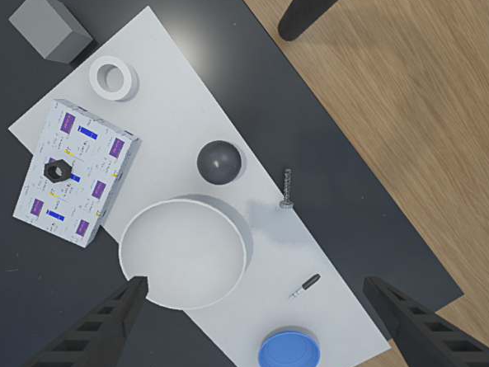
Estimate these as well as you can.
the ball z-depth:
31 cm
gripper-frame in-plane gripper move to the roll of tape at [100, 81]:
Left: 17 cm, up: 10 cm
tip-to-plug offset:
Right: 10 cm, down: 20 cm, forward: 25 cm
